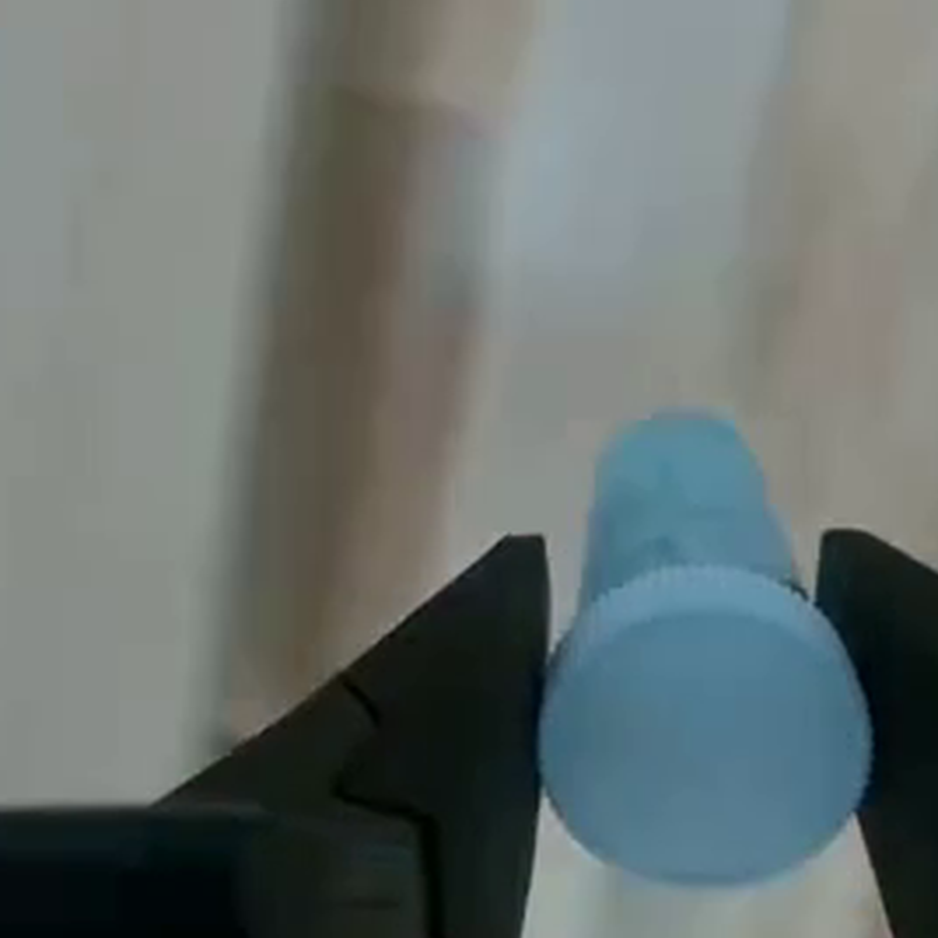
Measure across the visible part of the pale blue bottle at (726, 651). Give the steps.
Actual size ≈ 2.1 cm
Edges: (558, 651), (845, 651)
Apparent size = 845 - 558 = 287 px
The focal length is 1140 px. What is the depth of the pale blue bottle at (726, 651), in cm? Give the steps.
Depth = focal length × actual size / apparent size = 1140 × 2.1 / 287 = 8.3 cm
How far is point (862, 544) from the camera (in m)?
0.101
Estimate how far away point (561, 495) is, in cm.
21.3
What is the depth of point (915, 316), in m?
0.202
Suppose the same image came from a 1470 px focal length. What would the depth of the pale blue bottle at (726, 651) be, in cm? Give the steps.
Depth = focal length × actual size / apparent size = 1470 × 2.1 / 287 = 10.8 cm
